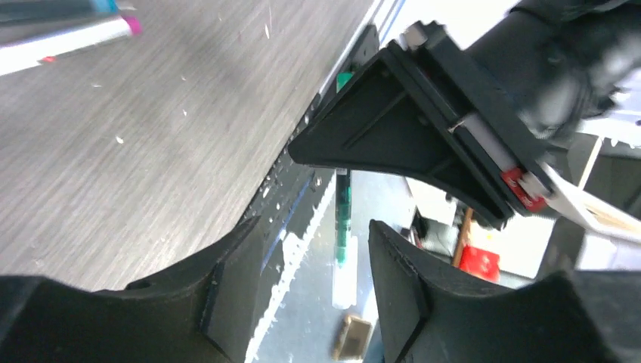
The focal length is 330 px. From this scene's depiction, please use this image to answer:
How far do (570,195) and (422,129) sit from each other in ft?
0.220

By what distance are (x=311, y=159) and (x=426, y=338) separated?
0.134 meters

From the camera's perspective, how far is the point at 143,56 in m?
0.200

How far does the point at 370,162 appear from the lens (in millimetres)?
176

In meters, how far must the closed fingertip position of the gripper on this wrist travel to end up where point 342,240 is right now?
0.054

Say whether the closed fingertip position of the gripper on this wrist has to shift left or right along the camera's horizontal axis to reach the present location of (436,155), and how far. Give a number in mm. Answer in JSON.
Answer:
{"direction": "right", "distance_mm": 59}

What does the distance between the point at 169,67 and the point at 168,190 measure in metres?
0.084

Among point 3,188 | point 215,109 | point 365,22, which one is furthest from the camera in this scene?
point 365,22

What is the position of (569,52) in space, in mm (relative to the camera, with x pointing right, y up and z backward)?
(102, 54, -133)

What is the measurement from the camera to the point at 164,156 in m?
0.225

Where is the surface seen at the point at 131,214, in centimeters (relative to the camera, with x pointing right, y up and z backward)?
(-12.4, -2.0, -21.2)

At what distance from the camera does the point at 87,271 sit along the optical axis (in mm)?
194

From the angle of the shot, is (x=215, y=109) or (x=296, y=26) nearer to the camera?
(x=215, y=109)

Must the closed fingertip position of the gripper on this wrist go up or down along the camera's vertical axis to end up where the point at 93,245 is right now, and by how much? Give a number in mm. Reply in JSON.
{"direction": "down", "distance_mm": 19}

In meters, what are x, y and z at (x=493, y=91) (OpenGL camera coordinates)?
(0.071, 0.038, -0.133)

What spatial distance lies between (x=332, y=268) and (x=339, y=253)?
306mm

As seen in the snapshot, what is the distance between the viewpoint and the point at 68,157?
17.5cm

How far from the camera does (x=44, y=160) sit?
0.166 meters

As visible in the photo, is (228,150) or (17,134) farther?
(228,150)

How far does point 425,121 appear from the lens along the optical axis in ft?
0.528

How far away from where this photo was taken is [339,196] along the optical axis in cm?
19.5

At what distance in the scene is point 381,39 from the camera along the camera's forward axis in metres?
0.488

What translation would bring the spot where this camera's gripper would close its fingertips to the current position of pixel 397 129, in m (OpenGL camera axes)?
(0.042, 0.045, -0.018)

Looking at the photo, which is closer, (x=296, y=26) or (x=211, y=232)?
(x=211, y=232)

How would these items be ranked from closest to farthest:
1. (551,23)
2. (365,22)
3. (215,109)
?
(551,23) → (215,109) → (365,22)

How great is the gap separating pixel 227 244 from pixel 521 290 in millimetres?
83

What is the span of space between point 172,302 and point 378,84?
145 mm
